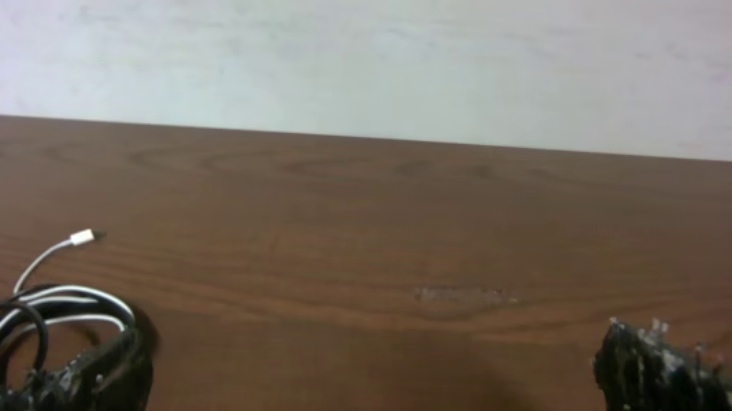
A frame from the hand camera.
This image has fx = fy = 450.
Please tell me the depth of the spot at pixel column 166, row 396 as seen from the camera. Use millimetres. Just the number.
267
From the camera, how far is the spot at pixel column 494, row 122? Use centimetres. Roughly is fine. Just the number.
59
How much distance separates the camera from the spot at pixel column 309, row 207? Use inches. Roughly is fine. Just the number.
18
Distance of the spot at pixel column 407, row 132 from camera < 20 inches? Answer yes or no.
no
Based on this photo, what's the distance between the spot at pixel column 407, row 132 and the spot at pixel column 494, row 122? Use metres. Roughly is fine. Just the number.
0.11
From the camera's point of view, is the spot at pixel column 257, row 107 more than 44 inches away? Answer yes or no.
no
